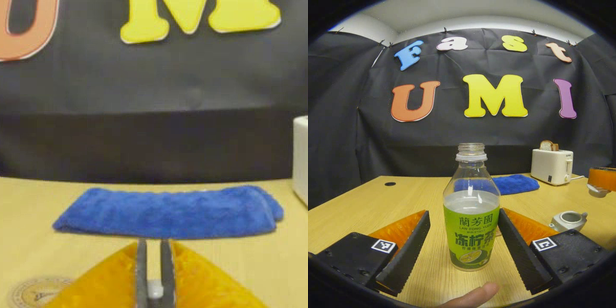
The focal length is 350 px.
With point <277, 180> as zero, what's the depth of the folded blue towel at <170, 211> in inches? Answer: -5.2 in.
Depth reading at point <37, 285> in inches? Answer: 15.0 in.
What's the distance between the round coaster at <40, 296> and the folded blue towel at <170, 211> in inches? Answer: 12.2 in.
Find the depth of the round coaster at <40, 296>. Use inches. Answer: 14.0 in.
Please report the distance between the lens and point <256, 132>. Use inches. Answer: 28.7 in.
